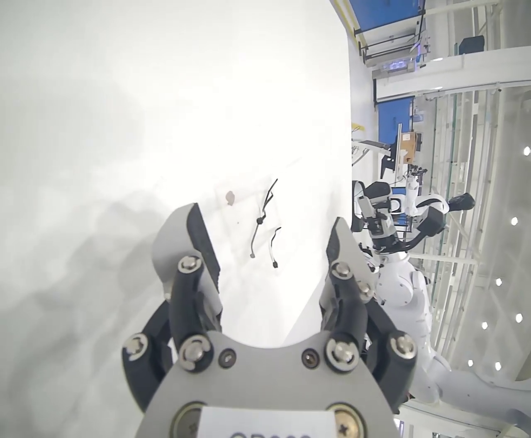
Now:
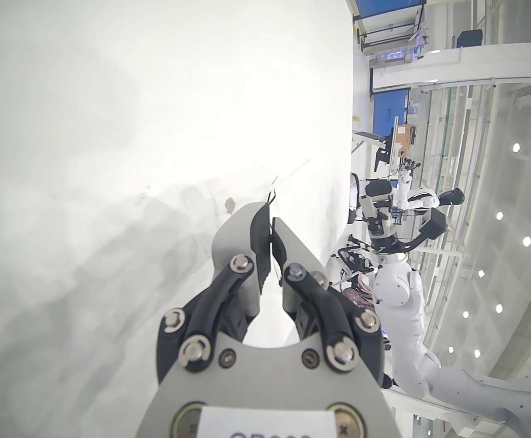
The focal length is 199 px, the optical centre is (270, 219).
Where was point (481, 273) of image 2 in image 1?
[498, 281]
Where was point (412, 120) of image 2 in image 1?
[418, 128]
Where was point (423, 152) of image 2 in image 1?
[431, 158]
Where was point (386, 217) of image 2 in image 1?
[385, 217]
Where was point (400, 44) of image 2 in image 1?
[402, 54]
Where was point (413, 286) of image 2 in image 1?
[417, 285]
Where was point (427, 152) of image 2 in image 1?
[436, 159]
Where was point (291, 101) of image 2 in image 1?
[286, 110]
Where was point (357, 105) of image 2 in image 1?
[360, 115]
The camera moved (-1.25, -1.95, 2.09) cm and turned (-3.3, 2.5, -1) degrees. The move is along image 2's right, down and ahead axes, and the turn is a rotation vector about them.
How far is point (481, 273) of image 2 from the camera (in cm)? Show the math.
Same point in image 1: (498, 281)
Lens distortion: too large to triangulate
Depth ≈ 417.5 cm
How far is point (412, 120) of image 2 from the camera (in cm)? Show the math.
Same point in image 1: (418, 128)
Lens distortion: too large to triangulate
Depth ≈ 473.4 cm
